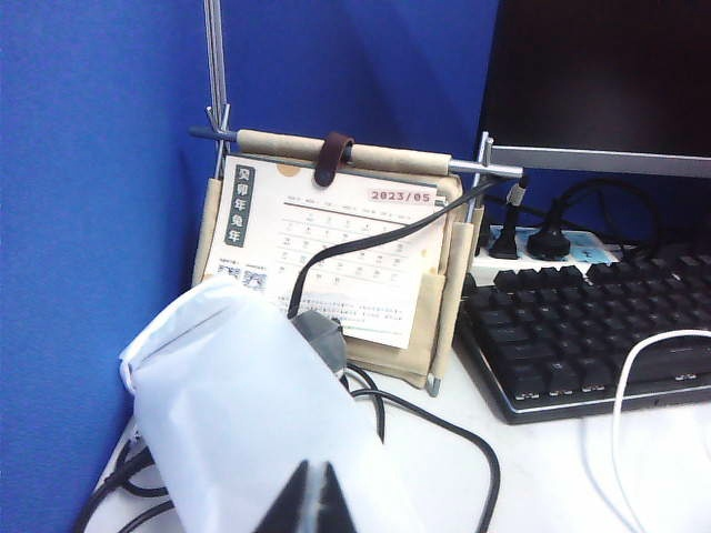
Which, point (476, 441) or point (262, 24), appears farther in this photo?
point (262, 24)

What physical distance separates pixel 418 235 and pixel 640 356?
17.2 cm

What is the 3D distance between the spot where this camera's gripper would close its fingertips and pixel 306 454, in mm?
142

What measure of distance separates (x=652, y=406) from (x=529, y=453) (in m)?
0.11

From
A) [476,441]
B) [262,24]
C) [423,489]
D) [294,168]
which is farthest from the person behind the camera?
[262,24]

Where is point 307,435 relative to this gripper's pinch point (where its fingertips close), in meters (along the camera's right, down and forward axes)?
(-0.018, 0.041, 0.141)

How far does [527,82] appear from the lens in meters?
0.36

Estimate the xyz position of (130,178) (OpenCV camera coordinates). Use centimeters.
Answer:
(-13.9, -5.3, 30.1)

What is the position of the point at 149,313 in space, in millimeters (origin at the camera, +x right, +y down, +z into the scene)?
(-143, 31, 337)

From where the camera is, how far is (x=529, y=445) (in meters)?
0.31

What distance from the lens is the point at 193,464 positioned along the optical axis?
223mm

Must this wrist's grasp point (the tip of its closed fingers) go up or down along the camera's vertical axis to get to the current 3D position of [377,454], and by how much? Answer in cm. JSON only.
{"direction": "down", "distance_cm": 4.7}

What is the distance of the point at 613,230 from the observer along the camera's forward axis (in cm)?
57.0

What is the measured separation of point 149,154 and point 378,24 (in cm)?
25.9

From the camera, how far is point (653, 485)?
11.55 inches

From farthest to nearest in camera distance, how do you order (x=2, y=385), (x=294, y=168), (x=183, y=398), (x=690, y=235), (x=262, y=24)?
(x=690, y=235) > (x=262, y=24) > (x=294, y=168) > (x=183, y=398) > (x=2, y=385)

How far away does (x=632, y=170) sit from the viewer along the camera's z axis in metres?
0.39

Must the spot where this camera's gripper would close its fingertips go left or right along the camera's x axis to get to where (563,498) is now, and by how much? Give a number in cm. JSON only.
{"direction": "right", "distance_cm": 12.0}

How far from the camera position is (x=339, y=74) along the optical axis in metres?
0.49

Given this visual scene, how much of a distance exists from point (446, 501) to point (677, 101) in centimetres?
32.7

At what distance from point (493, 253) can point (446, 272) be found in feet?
0.47

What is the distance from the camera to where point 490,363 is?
0.35 metres

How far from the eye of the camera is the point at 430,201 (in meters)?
0.33

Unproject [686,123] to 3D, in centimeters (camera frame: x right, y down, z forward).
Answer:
(24.1, -10.9, 38.1)

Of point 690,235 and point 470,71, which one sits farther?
point 690,235

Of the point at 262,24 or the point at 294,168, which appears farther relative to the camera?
the point at 262,24

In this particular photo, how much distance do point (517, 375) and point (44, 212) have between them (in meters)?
0.27
